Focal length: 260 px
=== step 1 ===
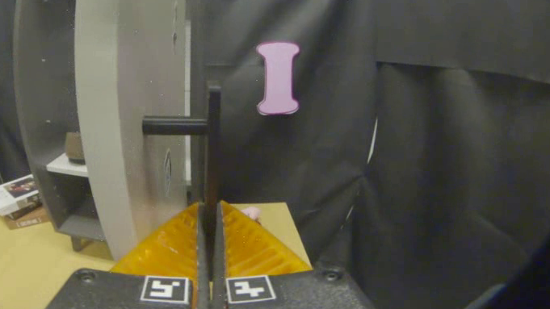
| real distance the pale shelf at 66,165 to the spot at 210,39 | 64 centimeters |
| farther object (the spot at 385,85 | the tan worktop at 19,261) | The spot at 385,85 |
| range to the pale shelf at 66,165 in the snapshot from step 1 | 43 centimeters |
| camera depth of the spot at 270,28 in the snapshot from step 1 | 81 centimeters |
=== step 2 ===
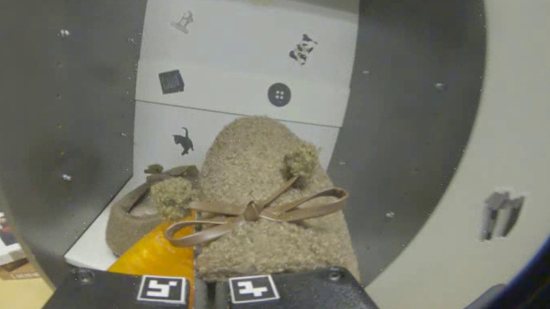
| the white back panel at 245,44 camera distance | 37 centimeters |
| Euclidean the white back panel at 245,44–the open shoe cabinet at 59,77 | 28 centimeters |
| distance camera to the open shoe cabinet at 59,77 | 17 centimeters |
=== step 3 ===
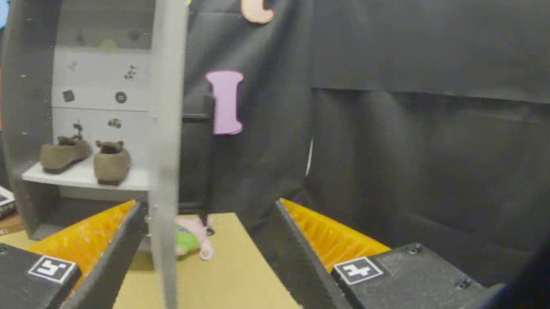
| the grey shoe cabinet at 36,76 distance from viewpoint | 45 centimeters |
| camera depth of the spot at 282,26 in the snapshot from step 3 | 97 centimeters |
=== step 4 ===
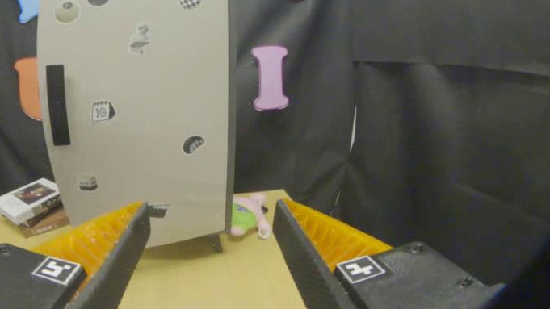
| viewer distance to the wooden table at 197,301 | 47 centimeters |
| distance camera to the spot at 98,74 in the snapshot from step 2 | 24 centimeters |
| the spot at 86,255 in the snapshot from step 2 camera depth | 23 centimeters |
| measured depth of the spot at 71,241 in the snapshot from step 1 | 51 centimeters |
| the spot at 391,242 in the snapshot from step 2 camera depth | 25 centimeters |
